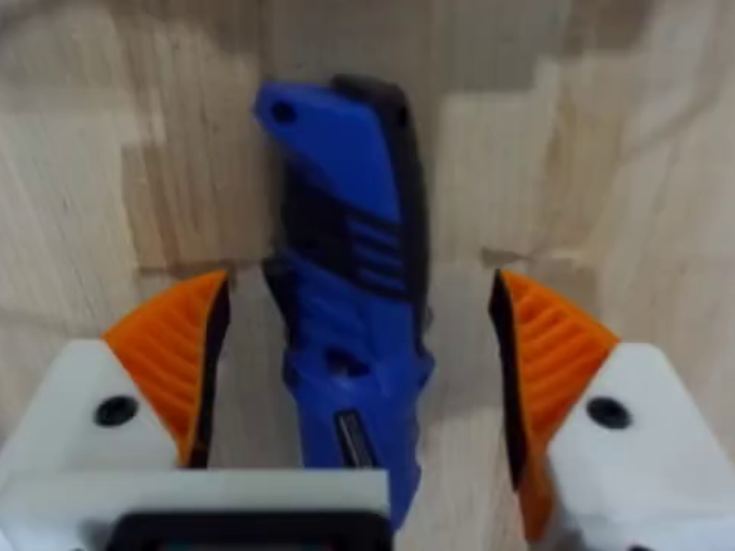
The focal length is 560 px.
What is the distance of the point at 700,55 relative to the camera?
0.607 ft

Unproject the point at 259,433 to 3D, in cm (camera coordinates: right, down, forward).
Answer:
(-4.9, 7.1, 25.2)

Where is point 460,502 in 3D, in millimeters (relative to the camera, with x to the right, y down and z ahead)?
(47, 116, 290)

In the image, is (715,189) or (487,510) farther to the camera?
(487,510)

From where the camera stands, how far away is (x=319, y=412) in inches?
7.77

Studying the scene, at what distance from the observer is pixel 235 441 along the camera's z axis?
25.3 centimetres

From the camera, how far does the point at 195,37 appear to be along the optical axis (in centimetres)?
16.7

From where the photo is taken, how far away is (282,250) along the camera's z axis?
0.591 feet

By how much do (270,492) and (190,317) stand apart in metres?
0.081

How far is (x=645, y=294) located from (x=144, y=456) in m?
0.199

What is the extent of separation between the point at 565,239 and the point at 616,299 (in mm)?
39

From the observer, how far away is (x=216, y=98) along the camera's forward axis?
177 mm

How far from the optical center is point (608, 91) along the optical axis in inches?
7.41

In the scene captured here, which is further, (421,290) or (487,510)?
(487,510)

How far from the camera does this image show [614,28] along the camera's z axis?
178 millimetres

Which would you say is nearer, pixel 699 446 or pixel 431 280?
pixel 699 446

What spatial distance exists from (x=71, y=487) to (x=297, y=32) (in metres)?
0.136

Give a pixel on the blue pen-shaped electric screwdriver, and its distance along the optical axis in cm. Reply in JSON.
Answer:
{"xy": [349, 276], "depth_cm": 17.3}
